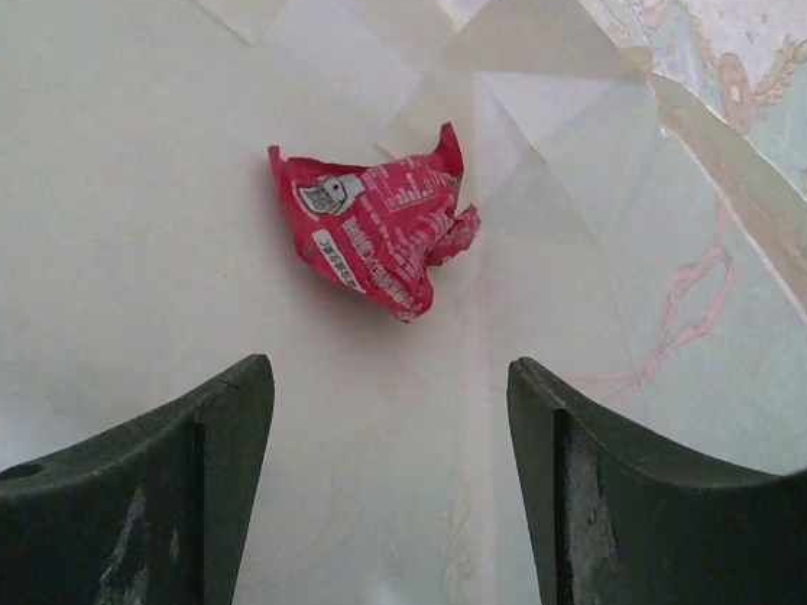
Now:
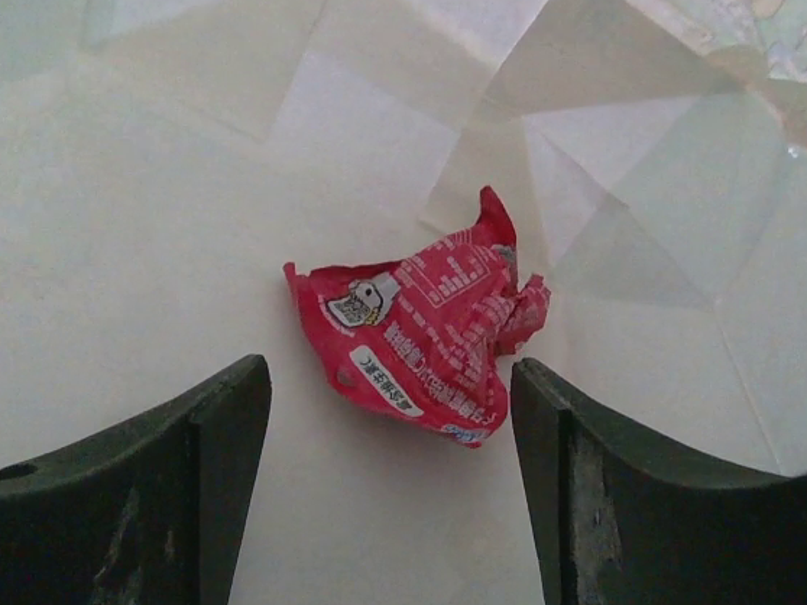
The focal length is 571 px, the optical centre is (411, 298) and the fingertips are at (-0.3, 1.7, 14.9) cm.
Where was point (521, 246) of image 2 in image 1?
[464, 179]
